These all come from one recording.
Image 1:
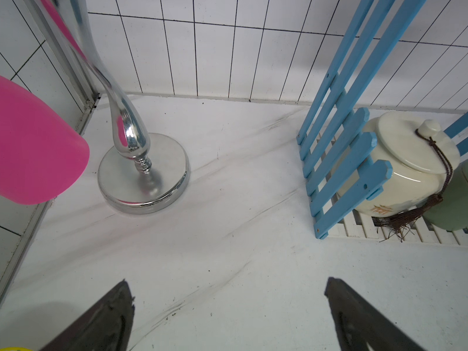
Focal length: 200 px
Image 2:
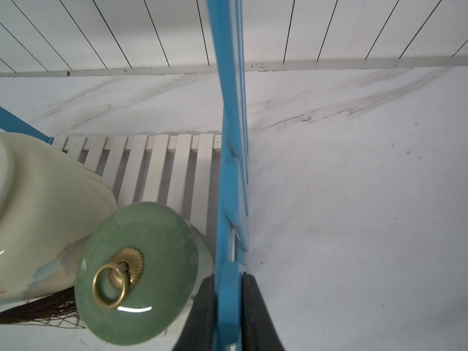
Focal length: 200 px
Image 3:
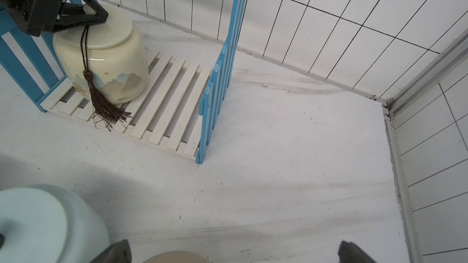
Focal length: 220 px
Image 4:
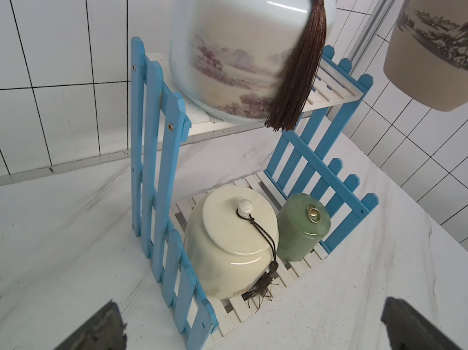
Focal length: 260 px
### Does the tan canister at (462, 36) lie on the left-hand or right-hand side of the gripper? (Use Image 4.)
Pretty sure it's right.

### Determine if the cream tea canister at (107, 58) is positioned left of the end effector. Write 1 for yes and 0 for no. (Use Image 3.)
1

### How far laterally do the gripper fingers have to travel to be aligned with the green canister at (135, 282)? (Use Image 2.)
Looks like 5.3 centimetres left.

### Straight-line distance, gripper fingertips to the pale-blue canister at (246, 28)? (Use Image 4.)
About 14.4 centimetres from the pale-blue canister at (246, 28).

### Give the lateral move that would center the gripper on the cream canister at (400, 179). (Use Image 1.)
My estimate is 20.5 centimetres right.

